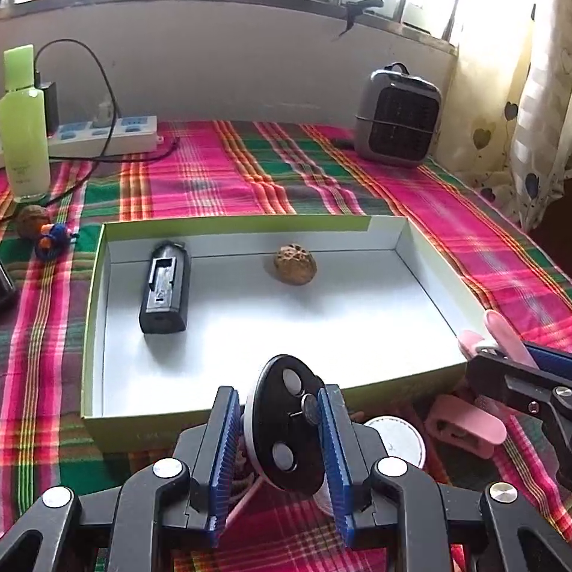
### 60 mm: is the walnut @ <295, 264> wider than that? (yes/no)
no

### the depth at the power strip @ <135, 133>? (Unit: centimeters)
Maybe 38.2 cm.

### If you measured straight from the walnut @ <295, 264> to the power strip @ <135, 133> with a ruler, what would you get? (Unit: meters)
Roughly 0.284 m in a straight line.

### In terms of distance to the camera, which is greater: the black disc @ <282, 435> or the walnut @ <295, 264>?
The walnut is the farther one.

